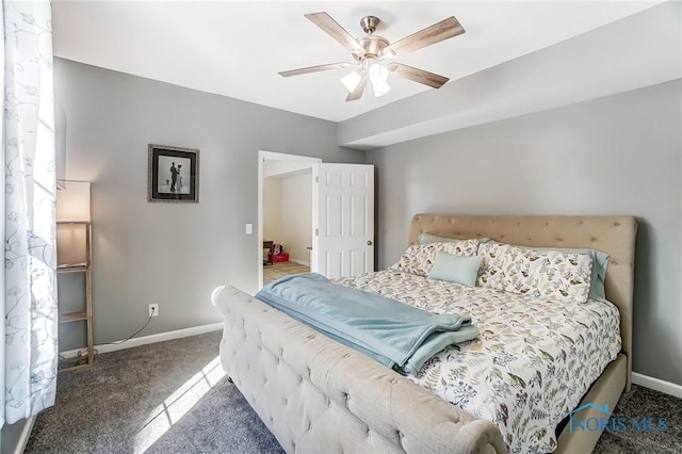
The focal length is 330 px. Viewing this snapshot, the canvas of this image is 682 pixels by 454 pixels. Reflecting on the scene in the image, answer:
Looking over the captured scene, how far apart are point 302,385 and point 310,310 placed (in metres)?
0.46

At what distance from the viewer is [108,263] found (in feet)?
9.71

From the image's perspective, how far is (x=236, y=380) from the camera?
218cm

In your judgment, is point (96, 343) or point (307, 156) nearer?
point (96, 343)

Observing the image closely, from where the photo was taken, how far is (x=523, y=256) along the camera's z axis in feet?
8.61

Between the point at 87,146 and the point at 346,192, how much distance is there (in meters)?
2.68

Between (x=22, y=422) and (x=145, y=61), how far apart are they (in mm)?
2600

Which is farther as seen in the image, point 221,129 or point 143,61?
point 221,129

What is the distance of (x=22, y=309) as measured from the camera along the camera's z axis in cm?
138

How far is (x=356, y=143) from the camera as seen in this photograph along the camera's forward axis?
4.30 m

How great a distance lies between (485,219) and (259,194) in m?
2.45

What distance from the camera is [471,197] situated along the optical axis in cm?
357

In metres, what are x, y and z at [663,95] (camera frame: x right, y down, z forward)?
(2.29, -0.94, 2.35)

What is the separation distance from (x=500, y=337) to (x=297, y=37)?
2248 millimetres

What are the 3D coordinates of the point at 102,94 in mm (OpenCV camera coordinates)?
(-2080, -1159, 2887)

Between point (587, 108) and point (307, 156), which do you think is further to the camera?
point (307, 156)

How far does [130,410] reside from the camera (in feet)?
6.86

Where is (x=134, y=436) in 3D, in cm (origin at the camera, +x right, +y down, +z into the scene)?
(-116, 118, 186)

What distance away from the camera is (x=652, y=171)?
2402mm

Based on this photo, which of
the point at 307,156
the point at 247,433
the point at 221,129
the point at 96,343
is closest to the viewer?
the point at 247,433

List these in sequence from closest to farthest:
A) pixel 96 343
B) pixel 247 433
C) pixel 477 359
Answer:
pixel 477 359 → pixel 247 433 → pixel 96 343

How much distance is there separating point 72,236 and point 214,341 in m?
1.52

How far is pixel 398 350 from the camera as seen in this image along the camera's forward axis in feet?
4.52
